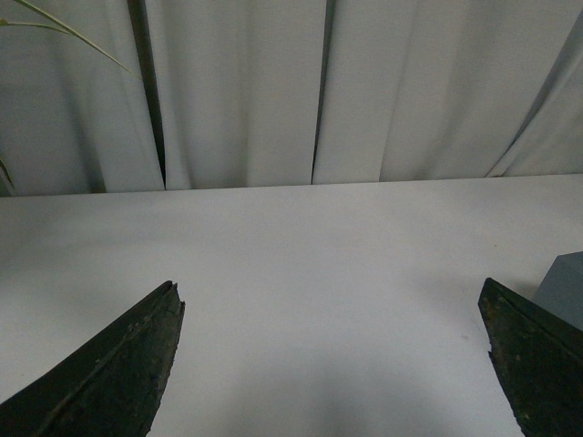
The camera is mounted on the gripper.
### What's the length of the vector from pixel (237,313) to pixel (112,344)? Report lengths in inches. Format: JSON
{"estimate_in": 11.2}

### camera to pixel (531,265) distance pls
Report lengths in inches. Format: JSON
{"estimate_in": 16.8}

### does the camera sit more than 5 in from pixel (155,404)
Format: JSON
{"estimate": false}

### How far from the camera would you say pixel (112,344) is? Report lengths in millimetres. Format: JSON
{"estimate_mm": 71}

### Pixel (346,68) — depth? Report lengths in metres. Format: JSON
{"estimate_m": 0.444}

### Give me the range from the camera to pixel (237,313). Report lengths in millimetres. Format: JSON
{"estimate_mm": 349}

